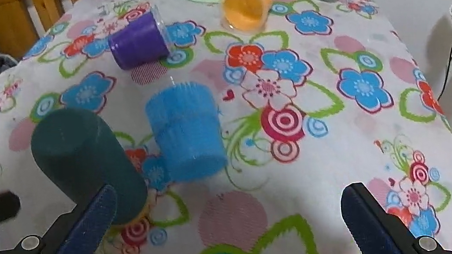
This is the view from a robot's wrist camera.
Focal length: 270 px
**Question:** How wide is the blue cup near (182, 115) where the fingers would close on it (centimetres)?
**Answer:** 5.7 centimetres

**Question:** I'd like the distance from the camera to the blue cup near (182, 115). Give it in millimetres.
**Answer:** 227 millimetres

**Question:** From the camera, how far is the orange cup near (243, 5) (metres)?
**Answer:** 0.435 metres

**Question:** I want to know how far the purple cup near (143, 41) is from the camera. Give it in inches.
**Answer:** 13.1 inches

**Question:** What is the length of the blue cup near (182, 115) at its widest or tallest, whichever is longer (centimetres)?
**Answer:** 8.6 centimetres

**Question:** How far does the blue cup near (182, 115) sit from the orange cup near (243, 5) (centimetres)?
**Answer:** 28.1 centimetres

